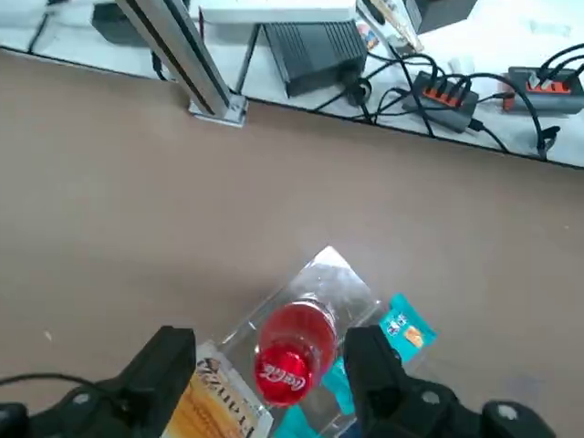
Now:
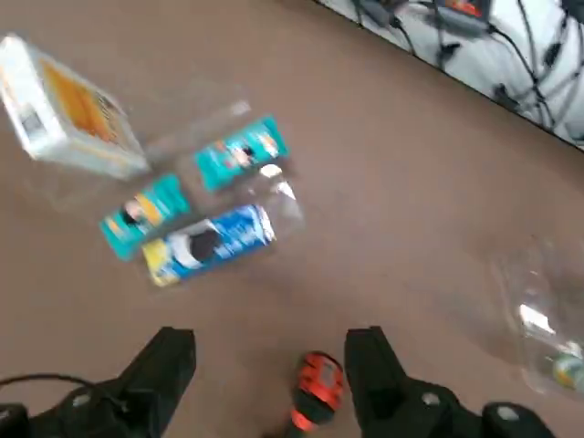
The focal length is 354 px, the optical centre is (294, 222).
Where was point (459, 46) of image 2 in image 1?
[558, 129]
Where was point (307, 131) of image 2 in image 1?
[415, 274]
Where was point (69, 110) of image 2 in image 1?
out of view
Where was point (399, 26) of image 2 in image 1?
[480, 127]
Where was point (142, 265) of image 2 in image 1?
out of view
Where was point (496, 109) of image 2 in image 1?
out of view
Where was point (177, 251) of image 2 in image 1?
out of view
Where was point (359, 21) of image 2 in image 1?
[429, 132]
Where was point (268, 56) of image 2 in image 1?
[341, 199]
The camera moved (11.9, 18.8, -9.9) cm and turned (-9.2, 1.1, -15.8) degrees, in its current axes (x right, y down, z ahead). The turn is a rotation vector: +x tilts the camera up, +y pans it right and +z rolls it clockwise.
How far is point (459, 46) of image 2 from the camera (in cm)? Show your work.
Same point in image 1: (558, 129)
Lens distortion: small
With the camera's turn undone = (558, 129) rotated by (9.2, -1.1, 15.8) degrees = (581, 146)
Parallax in x = 581 − 459 = 122 px
Pixels from centre = 581 − 294 = 287 px
Depth = (focal length × move right − pixels from centre × move ahead) / parallax = (354 × 11.9 − 287 × (-9.9)) / 122 = (4212.6 − (-2841.3)) / 122 = 7053.9 / 122 = 57.8 cm
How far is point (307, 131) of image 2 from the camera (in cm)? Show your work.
Same point in image 1: (415, 274)
Lens distortion: small
With the camera's turn undone = (415, 274) rotated by (9.2, -1.1, 15.8) degrees = (395, 247)
Parallax in y = 247 − 131 = 116 px
Pixels from centre = 247 − 222 = 25 px
Depth = (focal length × move down − pixels from centre × move ahead) / parallax = (354 × 18.8 − 25 × (-9.9)) / 116 = (6655.2 − (-247.5)) / 116 = 6902.7 / 116 = 59.5 cm
